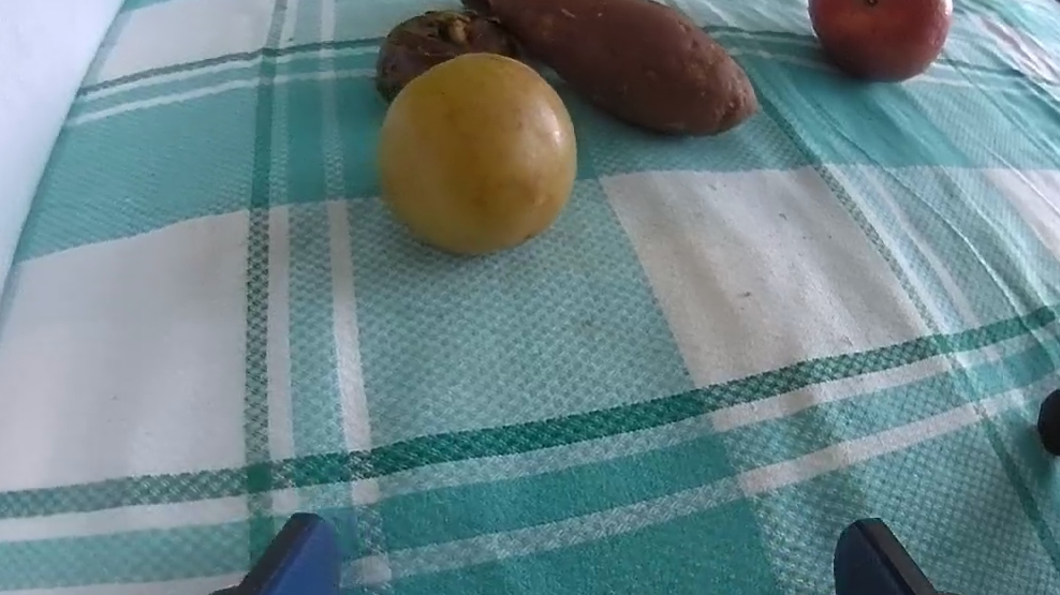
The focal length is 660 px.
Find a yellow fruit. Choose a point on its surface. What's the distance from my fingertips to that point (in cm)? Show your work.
Where the fingertips would meet: pixel (581, 512), depth ≈ 13.1 cm
Yellow fruit: pixel (474, 150), depth ≈ 13.8 cm
Forward = object depth − fingertip depth = 13.8 − 13.1 = 0.7 cm
Right of the fingertips ≈ -2.3 cm
Down from the fingertips ≈ -7.6 cm
Total distance = √(forward² + right² + down²) = √(0.7² + (-2.3)² + (-7.6)²) = 8.0 cm
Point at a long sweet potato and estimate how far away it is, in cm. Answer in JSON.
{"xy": [630, 53], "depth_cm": 19.0}
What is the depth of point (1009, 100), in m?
0.307
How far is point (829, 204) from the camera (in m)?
0.203
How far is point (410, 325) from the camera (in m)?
0.150
